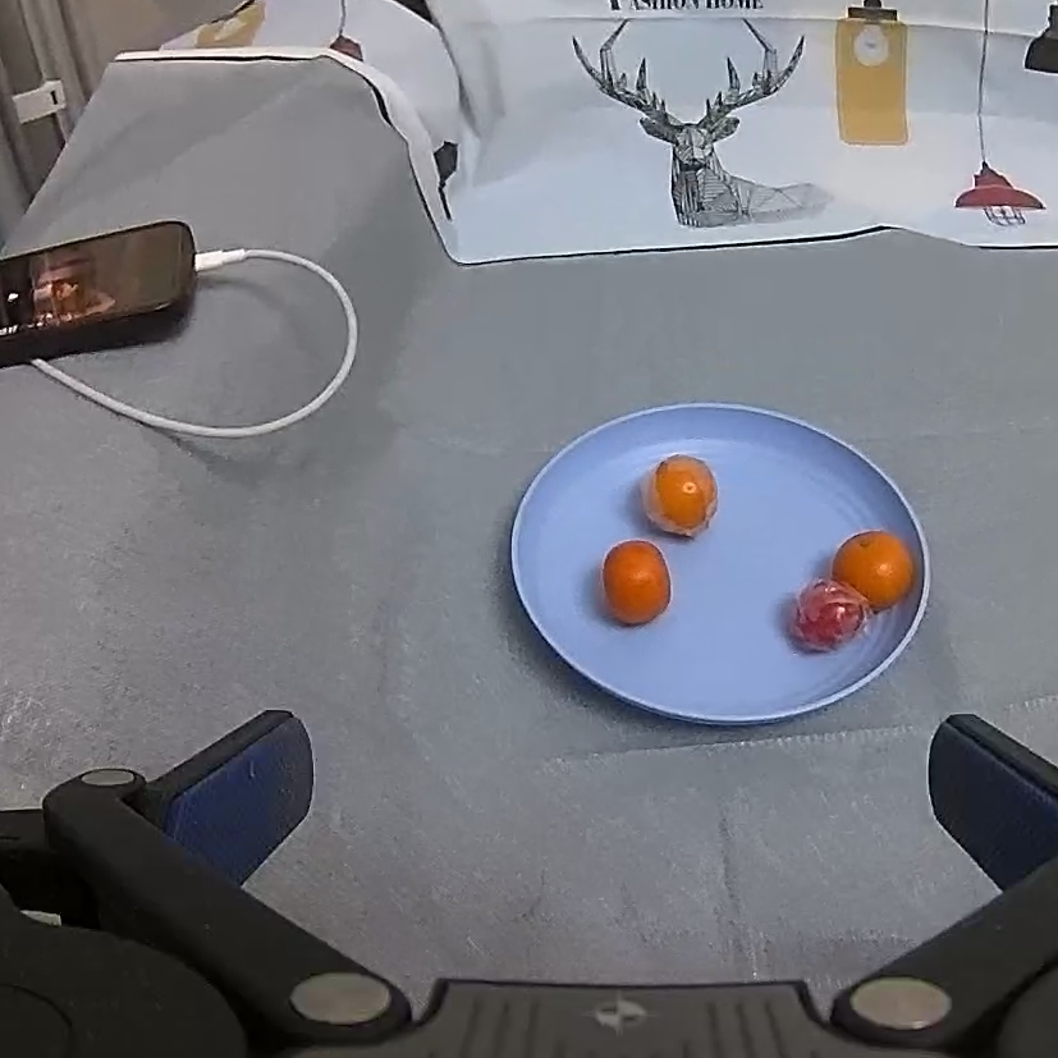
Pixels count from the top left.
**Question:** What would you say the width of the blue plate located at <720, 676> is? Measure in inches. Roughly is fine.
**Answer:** 8 in

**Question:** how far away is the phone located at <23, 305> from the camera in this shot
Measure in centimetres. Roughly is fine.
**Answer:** 33 cm

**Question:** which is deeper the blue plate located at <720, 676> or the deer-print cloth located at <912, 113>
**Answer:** the deer-print cloth

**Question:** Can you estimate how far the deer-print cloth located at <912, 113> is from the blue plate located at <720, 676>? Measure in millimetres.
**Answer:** 547 mm

